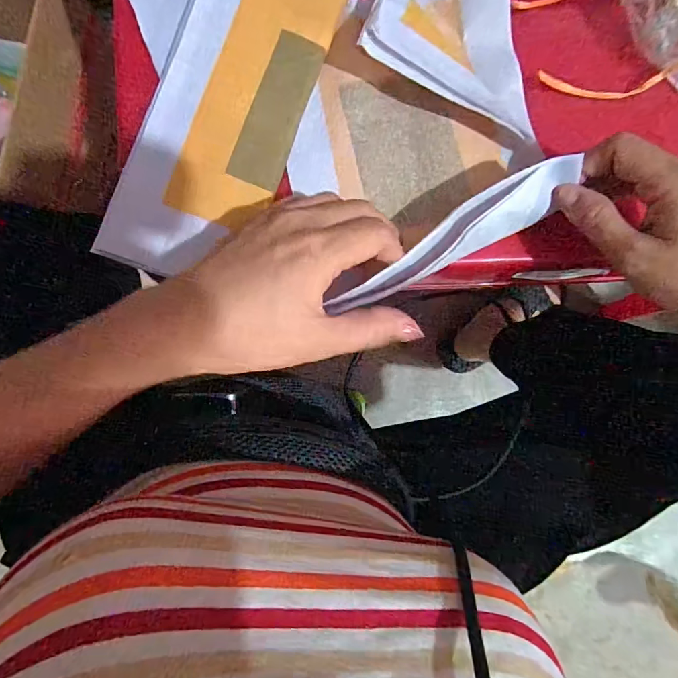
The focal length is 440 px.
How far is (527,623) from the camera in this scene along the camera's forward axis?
0.203m

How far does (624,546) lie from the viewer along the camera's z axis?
0.536 m

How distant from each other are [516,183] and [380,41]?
0.117 m

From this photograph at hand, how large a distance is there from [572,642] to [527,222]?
83.0cm

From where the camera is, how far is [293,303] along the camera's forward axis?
0.208m

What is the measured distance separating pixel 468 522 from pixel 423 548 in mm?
204

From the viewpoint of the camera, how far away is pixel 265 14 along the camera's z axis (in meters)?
0.285

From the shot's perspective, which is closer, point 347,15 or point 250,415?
point 347,15

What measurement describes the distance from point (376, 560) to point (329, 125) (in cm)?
26.4

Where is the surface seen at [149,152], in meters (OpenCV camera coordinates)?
(-0.118, -0.117, 0.271)

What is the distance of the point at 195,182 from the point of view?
27.3cm

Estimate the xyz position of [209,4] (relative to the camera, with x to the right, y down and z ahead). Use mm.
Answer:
(-86, -221, 287)

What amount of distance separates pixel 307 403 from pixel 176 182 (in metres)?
0.235

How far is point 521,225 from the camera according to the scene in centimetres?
28.4

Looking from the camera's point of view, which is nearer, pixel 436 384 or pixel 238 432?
pixel 238 432

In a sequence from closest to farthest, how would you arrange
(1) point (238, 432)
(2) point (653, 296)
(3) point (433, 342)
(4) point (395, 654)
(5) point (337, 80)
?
1. (4) point (395, 654)
2. (2) point (653, 296)
3. (5) point (337, 80)
4. (1) point (238, 432)
5. (3) point (433, 342)

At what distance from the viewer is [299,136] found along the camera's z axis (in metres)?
0.295

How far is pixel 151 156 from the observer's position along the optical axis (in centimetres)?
27.1

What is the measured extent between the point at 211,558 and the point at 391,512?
13.5cm

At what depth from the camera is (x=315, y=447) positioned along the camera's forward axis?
421 mm

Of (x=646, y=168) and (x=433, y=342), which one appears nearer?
(x=646, y=168)

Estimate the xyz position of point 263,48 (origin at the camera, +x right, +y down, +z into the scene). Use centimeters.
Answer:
(-5.0, -19.0, 28.6)

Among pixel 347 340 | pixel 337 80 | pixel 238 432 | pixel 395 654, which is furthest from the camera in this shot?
pixel 238 432
